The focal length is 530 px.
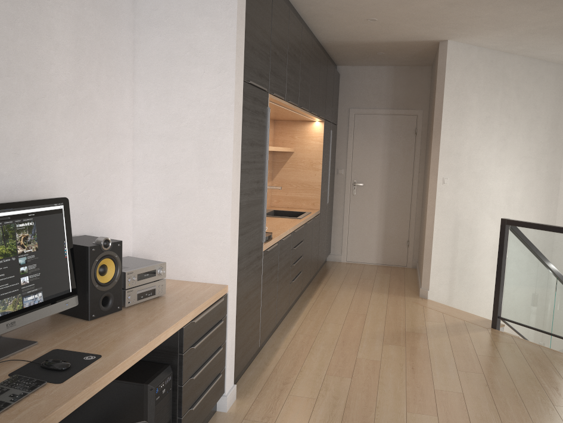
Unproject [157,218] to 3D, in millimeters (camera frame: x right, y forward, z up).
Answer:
(-713, 3034, -41)

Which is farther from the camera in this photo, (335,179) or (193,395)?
(335,179)

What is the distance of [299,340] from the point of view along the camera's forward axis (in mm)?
4262

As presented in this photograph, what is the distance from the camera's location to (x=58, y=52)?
7.63 ft

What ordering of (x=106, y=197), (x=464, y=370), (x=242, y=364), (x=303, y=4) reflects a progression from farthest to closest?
(x=303, y=4) > (x=464, y=370) > (x=242, y=364) > (x=106, y=197)

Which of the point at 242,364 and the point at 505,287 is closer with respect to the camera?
the point at 242,364

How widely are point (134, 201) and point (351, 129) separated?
15.4ft

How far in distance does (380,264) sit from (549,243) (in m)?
3.16

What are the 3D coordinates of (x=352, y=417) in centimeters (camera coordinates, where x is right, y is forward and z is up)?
(41, 305, -119)

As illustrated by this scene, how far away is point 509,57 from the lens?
5.92 metres

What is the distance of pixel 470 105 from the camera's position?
18.6ft

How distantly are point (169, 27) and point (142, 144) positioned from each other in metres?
0.66

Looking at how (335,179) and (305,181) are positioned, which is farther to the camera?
(335,179)

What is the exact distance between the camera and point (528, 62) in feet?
20.0

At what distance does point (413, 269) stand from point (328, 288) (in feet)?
5.72

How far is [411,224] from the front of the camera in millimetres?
7194

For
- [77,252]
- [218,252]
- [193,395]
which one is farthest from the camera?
[218,252]

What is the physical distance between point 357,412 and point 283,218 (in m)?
2.46

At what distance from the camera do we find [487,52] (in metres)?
5.71

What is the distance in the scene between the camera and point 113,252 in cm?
236

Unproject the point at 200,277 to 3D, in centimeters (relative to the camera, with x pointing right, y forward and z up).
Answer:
(-46, 301, -38)

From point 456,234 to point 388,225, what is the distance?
154 centimetres

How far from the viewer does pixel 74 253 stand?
89.6 inches
